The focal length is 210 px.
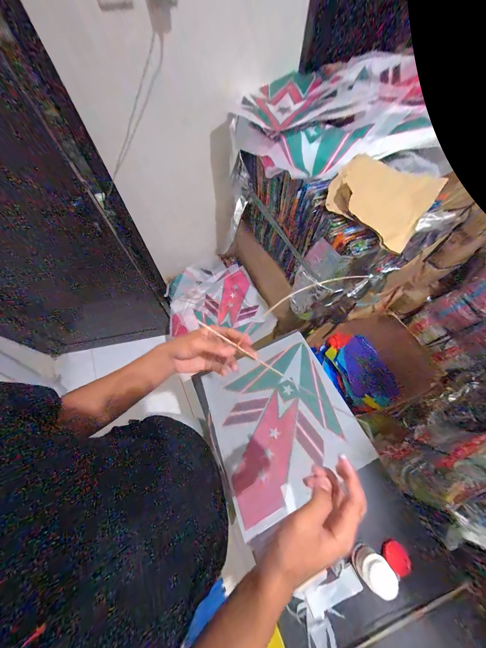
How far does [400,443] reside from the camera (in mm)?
983

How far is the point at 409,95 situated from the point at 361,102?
0.126m

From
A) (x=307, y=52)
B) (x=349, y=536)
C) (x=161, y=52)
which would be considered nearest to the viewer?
(x=349, y=536)

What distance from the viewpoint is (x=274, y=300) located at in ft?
3.542

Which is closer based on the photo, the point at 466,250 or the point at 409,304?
the point at 466,250

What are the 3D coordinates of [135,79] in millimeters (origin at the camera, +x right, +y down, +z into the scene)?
(-283, -645, 565)

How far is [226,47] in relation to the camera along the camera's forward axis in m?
0.840

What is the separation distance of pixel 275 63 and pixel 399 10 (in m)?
0.583

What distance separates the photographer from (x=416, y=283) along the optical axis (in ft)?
4.188

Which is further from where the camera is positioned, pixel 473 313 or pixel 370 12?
pixel 473 313

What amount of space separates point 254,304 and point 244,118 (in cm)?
69.1

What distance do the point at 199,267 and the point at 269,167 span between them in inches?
26.92

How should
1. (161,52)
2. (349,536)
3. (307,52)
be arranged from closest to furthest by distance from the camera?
(349,536) < (161,52) < (307,52)

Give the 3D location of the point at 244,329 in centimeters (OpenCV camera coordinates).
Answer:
(0.6, 2.5, 106.9)

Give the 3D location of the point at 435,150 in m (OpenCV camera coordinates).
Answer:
(0.496, -0.447, 0.552)

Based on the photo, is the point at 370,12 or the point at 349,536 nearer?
the point at 349,536

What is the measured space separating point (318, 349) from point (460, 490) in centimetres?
86.8

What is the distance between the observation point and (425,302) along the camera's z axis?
130.3cm

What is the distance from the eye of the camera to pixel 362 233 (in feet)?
1.743

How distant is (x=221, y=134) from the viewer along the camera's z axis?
2.670ft

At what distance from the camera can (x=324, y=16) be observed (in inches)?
25.37

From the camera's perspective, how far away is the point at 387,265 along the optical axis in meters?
0.654

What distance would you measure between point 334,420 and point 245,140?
916 mm
